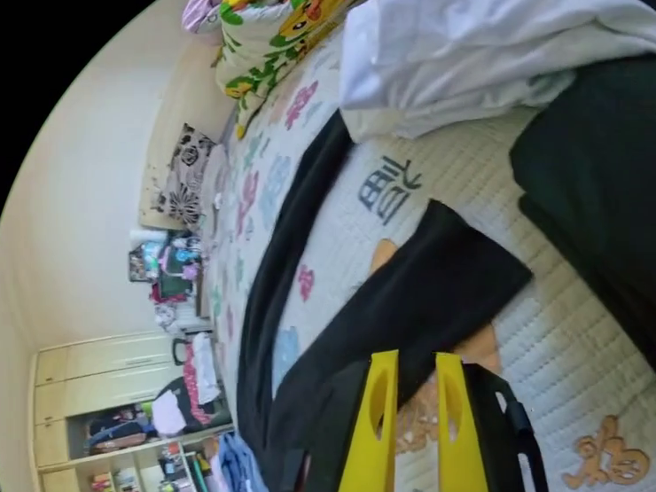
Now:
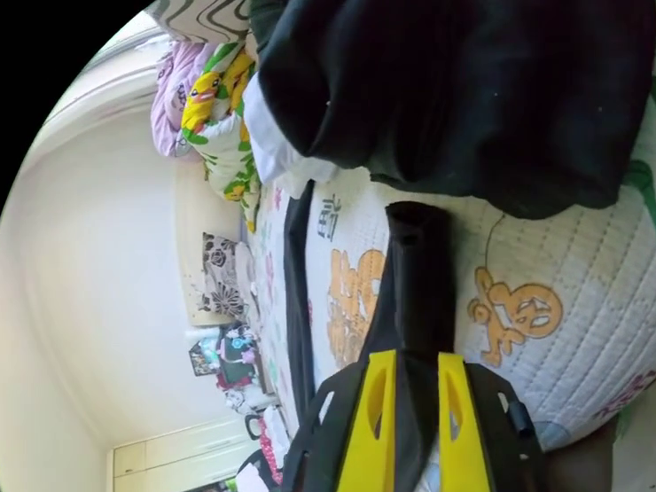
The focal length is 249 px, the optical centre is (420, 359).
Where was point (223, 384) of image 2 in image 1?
[157, 296]
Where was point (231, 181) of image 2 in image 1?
[241, 75]
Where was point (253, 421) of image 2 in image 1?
[180, 345]
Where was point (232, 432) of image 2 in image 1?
[155, 349]
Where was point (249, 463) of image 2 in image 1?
[169, 389]
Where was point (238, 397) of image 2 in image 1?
[169, 314]
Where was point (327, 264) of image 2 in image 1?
[365, 250]
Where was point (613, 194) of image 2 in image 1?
moved
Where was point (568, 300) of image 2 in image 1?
[649, 468]
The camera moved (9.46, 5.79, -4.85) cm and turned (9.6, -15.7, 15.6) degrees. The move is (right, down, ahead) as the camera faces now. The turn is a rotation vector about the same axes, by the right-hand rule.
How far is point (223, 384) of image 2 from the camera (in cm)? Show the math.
Same point in image 1: (157, 296)
Lens distortion: too large to triangulate
Depth by eye ≈ 167.3 cm
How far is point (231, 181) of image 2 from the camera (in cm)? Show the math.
Same point in image 1: (241, 75)
Lens distortion: too large to triangulate
Depth by eye ≈ 62.6 cm
